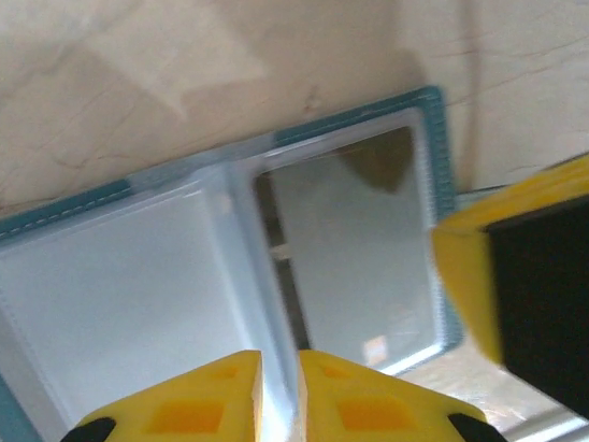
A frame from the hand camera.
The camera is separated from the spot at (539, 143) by 0.161 meters.
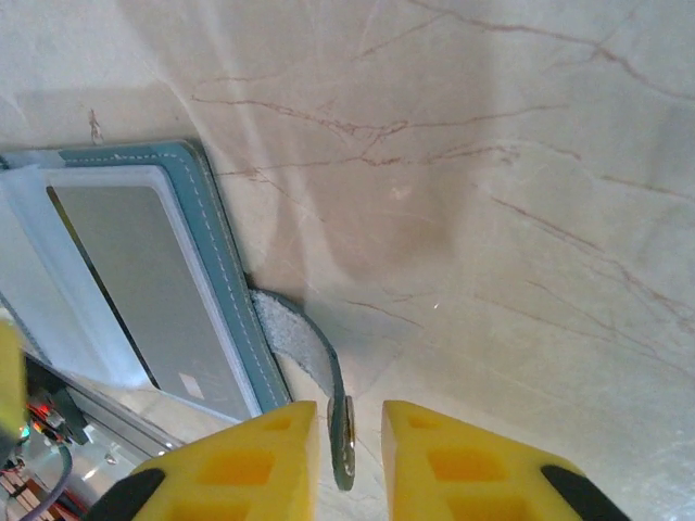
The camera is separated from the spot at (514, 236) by 0.070 meters.
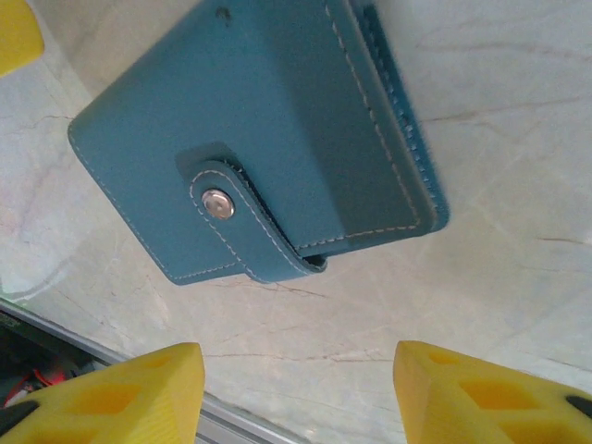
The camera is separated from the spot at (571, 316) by 0.096 meters.
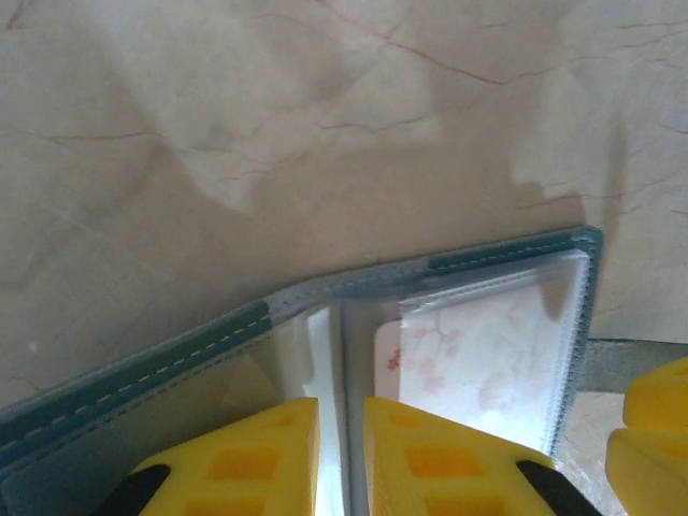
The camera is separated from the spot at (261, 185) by 0.083 meters.
